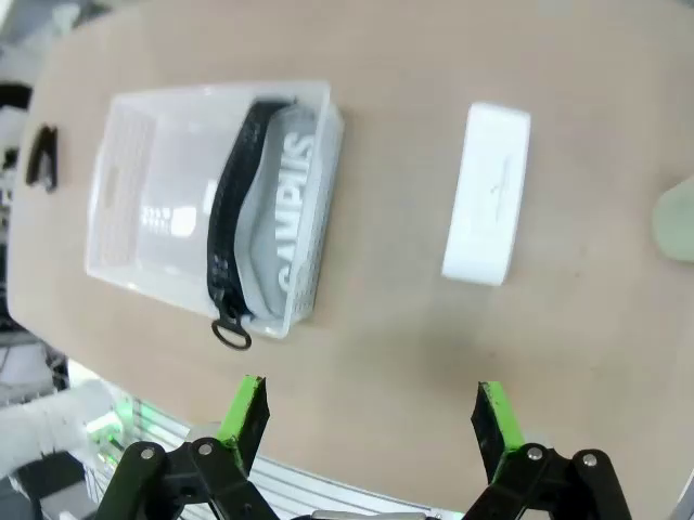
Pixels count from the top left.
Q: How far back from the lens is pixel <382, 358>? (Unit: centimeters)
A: 39.0cm
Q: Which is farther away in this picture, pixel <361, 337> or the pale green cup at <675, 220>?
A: pixel <361, 337>
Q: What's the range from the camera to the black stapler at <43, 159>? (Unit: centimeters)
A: 62.3cm
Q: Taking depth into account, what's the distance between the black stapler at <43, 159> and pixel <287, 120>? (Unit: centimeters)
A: 63.5cm
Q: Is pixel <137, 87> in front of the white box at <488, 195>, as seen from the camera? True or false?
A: false
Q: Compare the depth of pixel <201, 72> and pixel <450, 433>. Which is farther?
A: pixel <201, 72>
